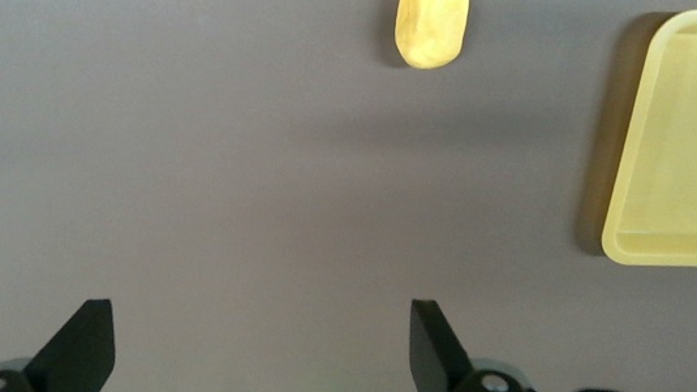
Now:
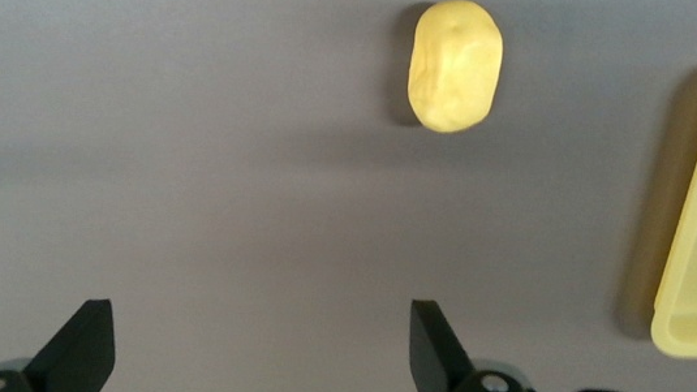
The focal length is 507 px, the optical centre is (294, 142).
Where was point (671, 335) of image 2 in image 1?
[619, 247]
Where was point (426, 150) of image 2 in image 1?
[412, 89]
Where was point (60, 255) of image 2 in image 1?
[109, 182]
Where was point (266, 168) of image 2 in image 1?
[280, 105]
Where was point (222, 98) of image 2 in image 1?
[243, 46]
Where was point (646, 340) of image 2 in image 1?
[601, 254]
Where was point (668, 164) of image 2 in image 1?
[614, 100]
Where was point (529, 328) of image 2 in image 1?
[501, 244]
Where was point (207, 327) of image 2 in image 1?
[231, 244]
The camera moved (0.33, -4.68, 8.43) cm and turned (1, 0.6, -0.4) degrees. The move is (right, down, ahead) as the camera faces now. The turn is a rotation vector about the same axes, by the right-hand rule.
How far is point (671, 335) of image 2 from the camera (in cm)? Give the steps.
Same point in image 1: (619, 247)
Lens distortion: small
Without the rotation = (619, 247) rotated by (-1, -0.6, 0.4) degrees = (612, 258)
Shift in y = 258 - 335 = -77 px
Pixels from centre = 258 - 142 = 116 px
Depth = (focal length × move down - pixels from centre × move ahead) / shift = (507 × (-4.68) - 116 × 8.43) / (-77) = (-2372.76 - 977.88) / (-77) = -3350.64 / (-77) = 43.5 cm
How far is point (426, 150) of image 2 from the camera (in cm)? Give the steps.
Same point in image 1: (412, 89)
Lens distortion: small
Without the rotation = (412, 89) rotated by (-1, -0.6, 0.4) degrees = (407, 99)
Shift in y = 99 - 150 = -51 px
Pixels from centre = 99 - 142 = -43 px
Depth = (focal length × move down - pixels from centre × move ahead) / shift = (507 × (-4.68) - (-43) × 8.43) / (-51) = (-2372.76 - (-362.49)) / (-51) = -2010.27 / (-51) = 39.4 cm
